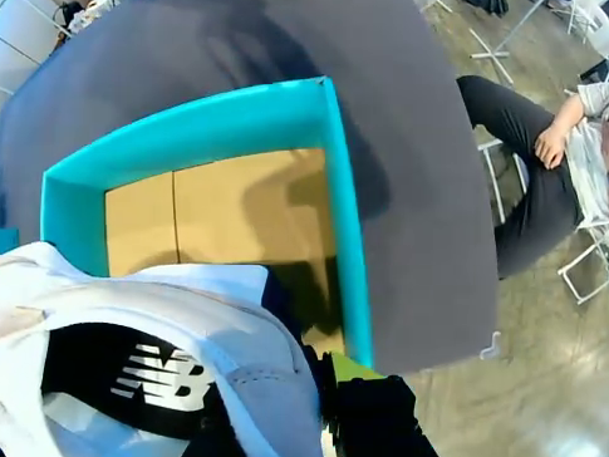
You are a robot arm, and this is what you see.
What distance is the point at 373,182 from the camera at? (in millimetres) around 334 millimetres
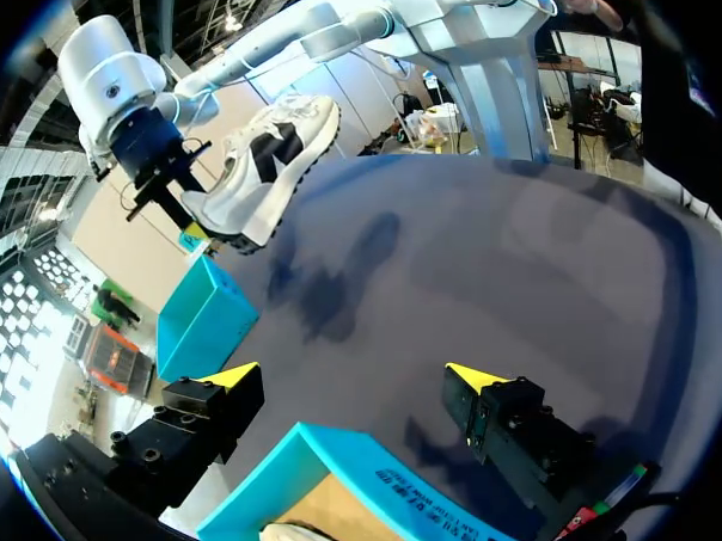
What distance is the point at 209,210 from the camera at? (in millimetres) around 249 millimetres
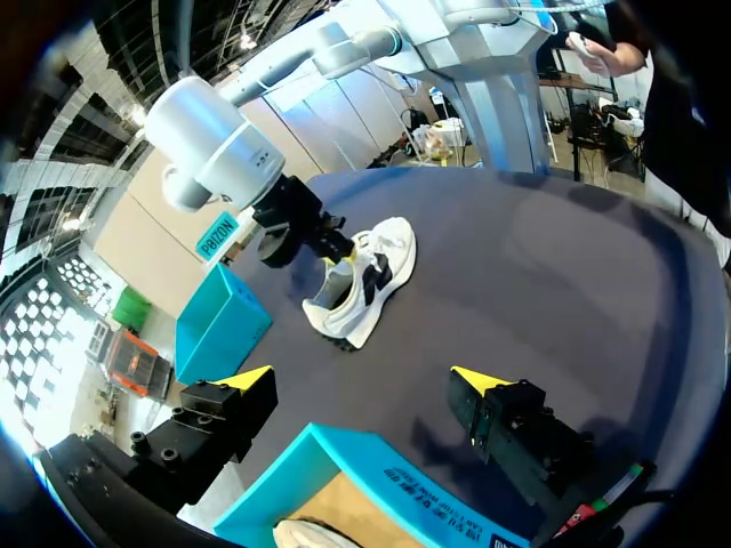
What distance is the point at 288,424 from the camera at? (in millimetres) around 391 millimetres
